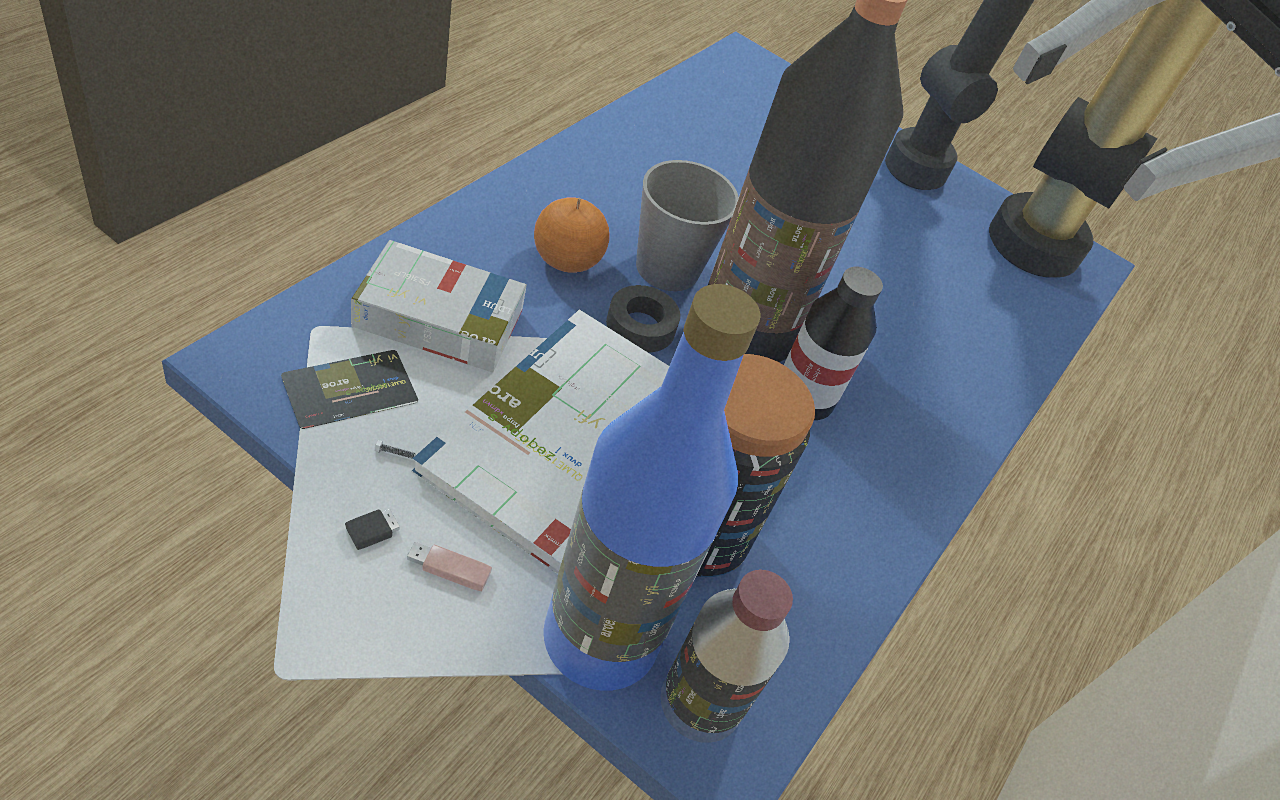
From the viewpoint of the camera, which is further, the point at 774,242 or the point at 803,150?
the point at 774,242

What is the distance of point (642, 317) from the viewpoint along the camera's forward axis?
2.843 ft

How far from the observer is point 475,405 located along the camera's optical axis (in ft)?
2.45

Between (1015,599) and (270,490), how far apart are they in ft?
3.95

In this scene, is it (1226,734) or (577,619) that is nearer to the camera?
(577,619)

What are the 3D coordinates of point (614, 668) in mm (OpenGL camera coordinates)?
(-15, -161, -621)

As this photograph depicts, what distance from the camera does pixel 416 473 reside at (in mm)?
717

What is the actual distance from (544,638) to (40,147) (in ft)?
5.75

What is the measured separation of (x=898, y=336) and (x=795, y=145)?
27.4cm

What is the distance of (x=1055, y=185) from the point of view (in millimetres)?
974

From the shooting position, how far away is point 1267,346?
2.32m

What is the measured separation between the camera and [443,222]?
2.922 feet

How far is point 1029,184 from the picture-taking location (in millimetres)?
2542

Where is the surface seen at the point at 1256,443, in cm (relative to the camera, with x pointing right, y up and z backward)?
(124.9, -8.8, -209.5)

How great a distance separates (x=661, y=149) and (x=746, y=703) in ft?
1.97

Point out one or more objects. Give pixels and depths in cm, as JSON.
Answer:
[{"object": "bottle", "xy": [728, 657], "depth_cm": 56.4}, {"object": "plug", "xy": [451, 565], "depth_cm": 66.9}]

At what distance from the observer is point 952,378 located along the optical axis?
89.8 centimetres

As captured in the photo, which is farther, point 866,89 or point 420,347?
point 420,347
